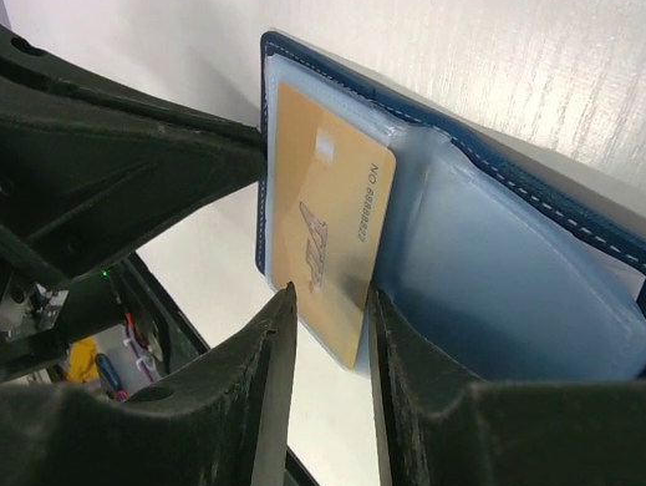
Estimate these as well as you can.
Operator: depth of the surface at column 210, row 69
Robot: About 20.7cm.
Operator: How far does the gold card seen at column 324, row 233 lie from the point of view of this shot?
Robot: About 15.6cm.
Operator: Hey, which is nearer the camera, the surface at column 369, row 18 or the surface at column 157, row 375?
Robot: The surface at column 369, row 18.
Operator: Could you tell me how far apart the gold card seen at column 324, row 233 and the surface at column 295, row 1 really are?
Robot: About 7.2cm.
Operator: Which one is more in the foreground, the surface at column 486, row 175 or the surface at column 295, row 1?
Robot: The surface at column 486, row 175.
